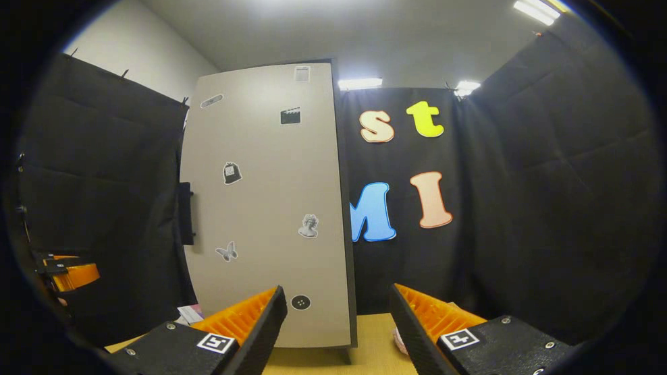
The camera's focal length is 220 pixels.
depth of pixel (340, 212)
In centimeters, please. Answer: Maybe 39.9 cm.
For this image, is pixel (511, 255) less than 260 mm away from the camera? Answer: No
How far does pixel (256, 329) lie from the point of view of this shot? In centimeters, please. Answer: About 8.6 cm from the camera.
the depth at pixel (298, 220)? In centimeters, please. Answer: The depth is 38.9 cm.
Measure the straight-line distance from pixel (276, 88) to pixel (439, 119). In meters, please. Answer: Estimated: 1.007 m.
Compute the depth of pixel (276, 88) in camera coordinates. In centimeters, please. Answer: I'd say 43.6 cm.
